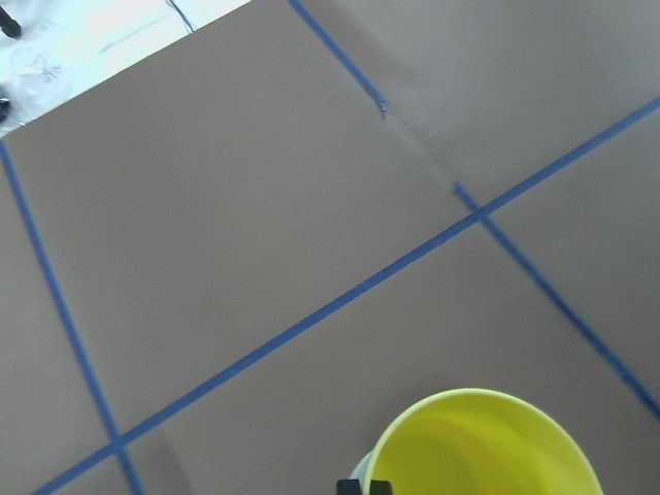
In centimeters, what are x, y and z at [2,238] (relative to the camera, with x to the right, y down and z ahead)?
(-35.5, -1.3, 51.7)

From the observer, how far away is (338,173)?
49.5 centimetres

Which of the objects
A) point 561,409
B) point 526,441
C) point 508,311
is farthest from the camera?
point 508,311

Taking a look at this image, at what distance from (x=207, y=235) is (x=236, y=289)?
0.068 metres

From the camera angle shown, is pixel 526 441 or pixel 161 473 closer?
pixel 526 441

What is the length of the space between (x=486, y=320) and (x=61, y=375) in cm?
39.5

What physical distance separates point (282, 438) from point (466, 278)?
214 millimetres

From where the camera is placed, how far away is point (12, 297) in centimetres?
48.9

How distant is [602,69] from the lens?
501 mm

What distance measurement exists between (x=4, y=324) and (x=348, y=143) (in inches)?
15.49

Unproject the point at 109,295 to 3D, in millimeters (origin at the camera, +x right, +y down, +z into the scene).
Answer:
(-219, 45, 476)

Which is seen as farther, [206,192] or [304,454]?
[206,192]

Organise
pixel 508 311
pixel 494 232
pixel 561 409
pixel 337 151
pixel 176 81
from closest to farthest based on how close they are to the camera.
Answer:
1. pixel 561 409
2. pixel 508 311
3. pixel 494 232
4. pixel 337 151
5. pixel 176 81

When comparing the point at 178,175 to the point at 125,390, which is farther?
the point at 178,175

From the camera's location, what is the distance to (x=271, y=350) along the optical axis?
0.435 metres

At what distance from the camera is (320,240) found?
18.49 inches

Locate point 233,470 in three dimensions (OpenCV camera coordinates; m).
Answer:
(-0.081, 0.184, 0.401)

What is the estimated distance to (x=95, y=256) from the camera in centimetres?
49.5

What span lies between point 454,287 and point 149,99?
0.409 meters

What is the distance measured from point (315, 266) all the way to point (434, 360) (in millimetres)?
139

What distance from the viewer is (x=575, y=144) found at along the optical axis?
47.3 centimetres

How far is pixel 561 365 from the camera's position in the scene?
1.310 feet

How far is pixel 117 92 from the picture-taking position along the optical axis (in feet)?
1.885
